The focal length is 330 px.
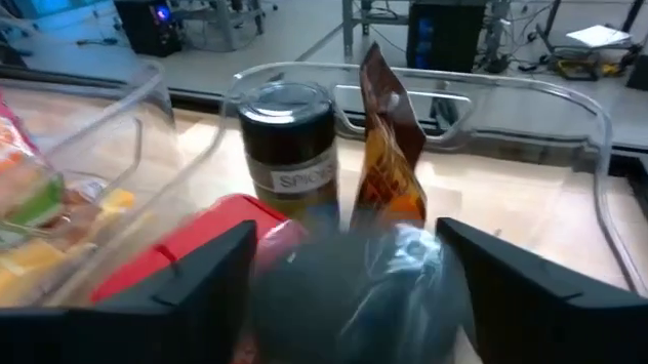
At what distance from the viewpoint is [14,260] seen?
0.573 feet

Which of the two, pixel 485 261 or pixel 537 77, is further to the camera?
pixel 537 77

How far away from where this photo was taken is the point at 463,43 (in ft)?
7.834

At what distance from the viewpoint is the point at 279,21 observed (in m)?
3.786

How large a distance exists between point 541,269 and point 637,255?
196mm

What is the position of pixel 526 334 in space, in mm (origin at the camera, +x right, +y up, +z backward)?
(44, -33, -73)

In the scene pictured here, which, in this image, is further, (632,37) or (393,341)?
(632,37)

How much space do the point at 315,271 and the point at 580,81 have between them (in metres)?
3.072

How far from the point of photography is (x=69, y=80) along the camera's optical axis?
1.487 feet

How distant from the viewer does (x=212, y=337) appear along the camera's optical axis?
0.073m

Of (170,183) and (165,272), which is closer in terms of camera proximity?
(165,272)

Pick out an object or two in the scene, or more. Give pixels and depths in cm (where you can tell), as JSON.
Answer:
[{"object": "upright pouch", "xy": [385, 152]}, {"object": "jar", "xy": [289, 142], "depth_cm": 13.9}]

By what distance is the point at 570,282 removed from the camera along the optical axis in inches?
2.64

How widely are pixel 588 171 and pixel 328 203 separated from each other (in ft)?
0.752

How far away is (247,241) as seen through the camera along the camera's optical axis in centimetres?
9.3

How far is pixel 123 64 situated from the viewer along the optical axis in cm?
305.4

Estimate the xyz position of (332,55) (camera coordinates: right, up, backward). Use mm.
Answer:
(76, 1117, -2954)

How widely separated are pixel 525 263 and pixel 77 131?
0.441 meters
